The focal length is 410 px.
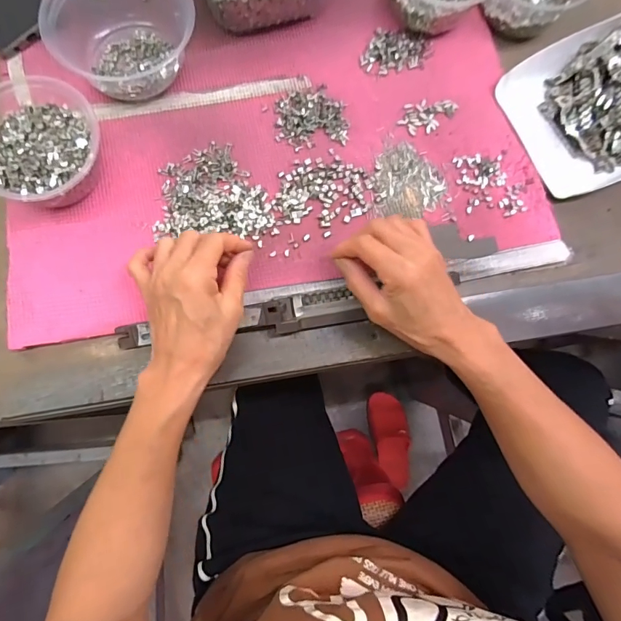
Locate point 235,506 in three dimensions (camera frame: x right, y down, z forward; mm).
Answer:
(-102, 258, 536)

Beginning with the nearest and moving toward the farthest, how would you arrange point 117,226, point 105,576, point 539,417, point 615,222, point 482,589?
point 105,576
point 539,417
point 117,226
point 615,222
point 482,589

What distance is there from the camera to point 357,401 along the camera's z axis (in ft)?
3.533

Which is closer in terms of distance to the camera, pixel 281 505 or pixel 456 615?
pixel 456 615

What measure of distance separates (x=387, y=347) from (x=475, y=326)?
8.4 cm

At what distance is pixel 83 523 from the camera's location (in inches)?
11.56

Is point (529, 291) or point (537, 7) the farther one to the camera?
point (537, 7)

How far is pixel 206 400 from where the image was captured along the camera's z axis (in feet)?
3.361

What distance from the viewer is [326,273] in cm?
39.3

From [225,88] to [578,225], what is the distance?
15.26 inches

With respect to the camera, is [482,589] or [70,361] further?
[482,589]

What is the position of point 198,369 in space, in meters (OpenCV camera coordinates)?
(-0.086, 0.044, 0.304)

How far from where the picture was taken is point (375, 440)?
103.9 cm

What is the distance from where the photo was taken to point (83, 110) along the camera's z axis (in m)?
0.346

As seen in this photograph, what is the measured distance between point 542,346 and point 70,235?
45.86 inches

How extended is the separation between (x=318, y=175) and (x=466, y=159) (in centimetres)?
15.1

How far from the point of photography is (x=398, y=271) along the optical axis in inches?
12.38

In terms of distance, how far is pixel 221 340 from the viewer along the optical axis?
12.32 inches

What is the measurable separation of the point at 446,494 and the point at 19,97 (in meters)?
0.677

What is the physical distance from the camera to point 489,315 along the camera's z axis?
0.407 meters

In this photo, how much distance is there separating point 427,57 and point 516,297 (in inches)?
10.73

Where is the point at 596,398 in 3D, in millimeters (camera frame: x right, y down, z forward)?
(369, 114, 574)

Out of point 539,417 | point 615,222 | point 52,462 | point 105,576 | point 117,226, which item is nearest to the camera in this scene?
point 105,576
